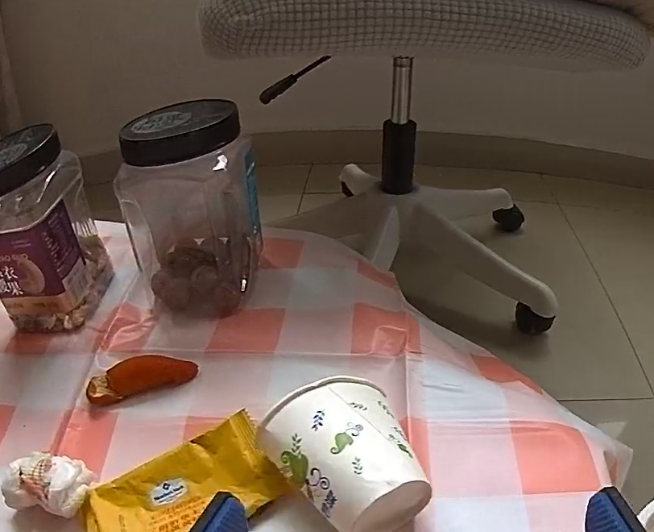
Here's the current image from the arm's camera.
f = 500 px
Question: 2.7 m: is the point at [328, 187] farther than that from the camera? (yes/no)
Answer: No.

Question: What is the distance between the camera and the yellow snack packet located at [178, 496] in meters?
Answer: 0.266 m.

